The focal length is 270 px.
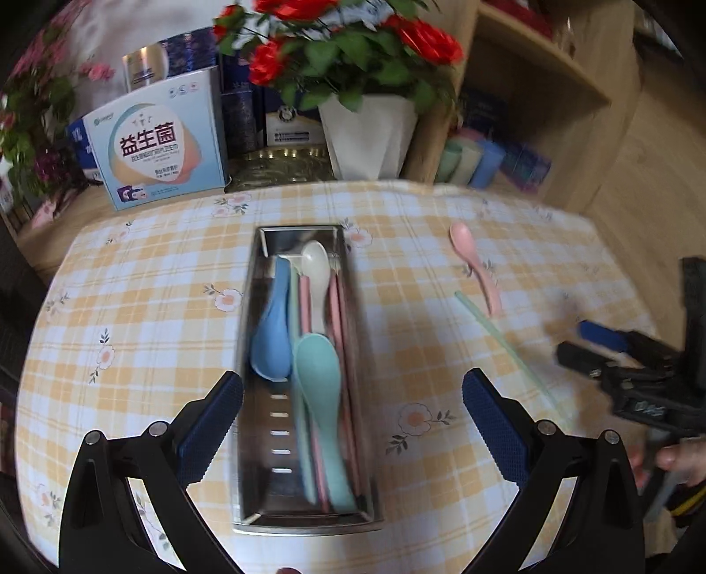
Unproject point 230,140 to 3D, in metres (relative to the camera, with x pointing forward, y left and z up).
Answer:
(0.479, 0.260, 0.330)

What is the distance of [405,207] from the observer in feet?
1.287

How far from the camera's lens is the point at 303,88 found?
278 mm

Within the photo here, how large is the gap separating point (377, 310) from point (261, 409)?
5.88 inches

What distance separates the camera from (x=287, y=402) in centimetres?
21.0

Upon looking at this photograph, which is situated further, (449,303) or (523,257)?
(523,257)

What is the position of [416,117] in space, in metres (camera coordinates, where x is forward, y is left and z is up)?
(0.354, -0.103, 0.276)

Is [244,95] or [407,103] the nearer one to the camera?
[407,103]

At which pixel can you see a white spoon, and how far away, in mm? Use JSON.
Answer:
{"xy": [317, 274], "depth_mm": 278}

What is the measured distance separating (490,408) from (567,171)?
711 millimetres

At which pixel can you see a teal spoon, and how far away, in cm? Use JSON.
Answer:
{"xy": [320, 398], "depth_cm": 19.6}

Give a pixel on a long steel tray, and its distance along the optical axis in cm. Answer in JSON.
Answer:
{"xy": [252, 353], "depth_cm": 20.8}

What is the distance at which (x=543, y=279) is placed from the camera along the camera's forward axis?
342mm

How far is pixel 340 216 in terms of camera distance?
37.0 centimetres

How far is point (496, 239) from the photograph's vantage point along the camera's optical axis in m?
0.385

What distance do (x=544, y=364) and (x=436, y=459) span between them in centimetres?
17.7

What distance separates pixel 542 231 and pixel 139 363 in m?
0.664

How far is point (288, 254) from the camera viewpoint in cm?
31.0

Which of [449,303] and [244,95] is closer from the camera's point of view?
[449,303]

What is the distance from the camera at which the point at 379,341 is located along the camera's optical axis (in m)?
0.255

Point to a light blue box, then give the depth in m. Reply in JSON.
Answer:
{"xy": [161, 141], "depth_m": 0.332}

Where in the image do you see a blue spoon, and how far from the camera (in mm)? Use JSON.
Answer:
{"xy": [272, 336], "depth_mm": 233}
